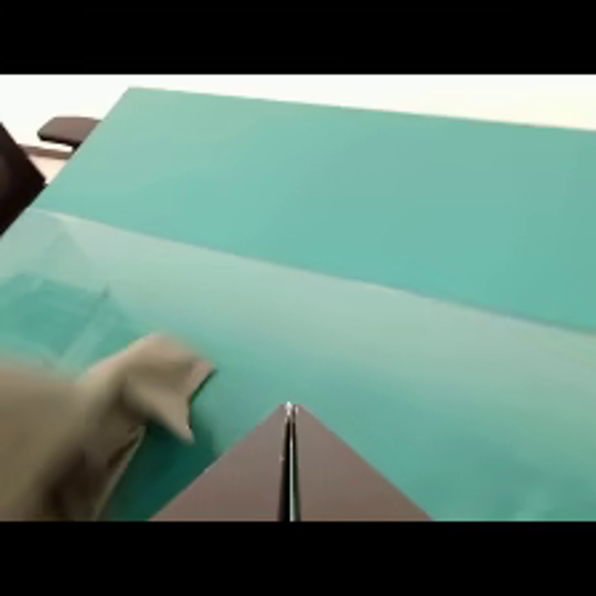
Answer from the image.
Query: Would you say the surface at [238, 496] sits under 300 millimeters away from the camera?
Result: Yes.
Query: Of the surface at [286, 432] and the surface at [262, 504], which sits deeper in the scene?
Result: surface at [286, 432]
Query: From where this photo was taken, how far away is the surface at [270, 445]? Measure in mm. Leave out the unit.
Result: 137
Query: 300 millimeters: is the surface at [283, 429] farther than that from the camera?
Result: No.
Query: Find the distance between the surface at [312, 493] and the camera. Measure in mm. Leave out the unit.
Result: 131
Query: Please determine how far apart the surface at [270, 445] and the surface at [262, 504] are. Measure in mm. Leave out the unit.
Result: 28
Query: How far do you reckon the surface at [312, 493] is from the surface at [286, 432]? Measure in mm. Leave out the unit.
Result: 20
Query: What's the 3D distance the surface at [283, 429] to the surface at [238, 496]? Measure in mm. Leave out the unit.
Result: 38
